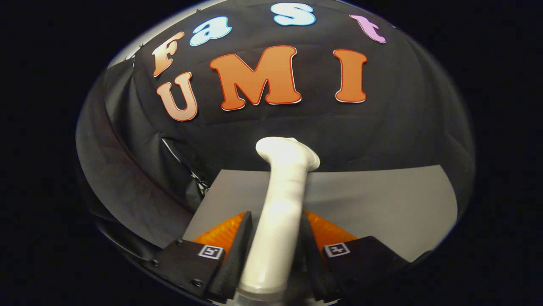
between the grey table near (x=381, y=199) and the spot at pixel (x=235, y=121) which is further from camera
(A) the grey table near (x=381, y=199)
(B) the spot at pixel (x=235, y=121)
B
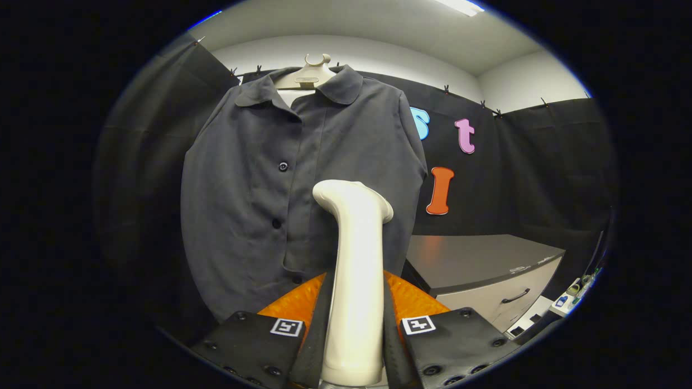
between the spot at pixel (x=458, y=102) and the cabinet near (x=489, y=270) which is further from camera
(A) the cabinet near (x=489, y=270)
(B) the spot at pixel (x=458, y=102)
B
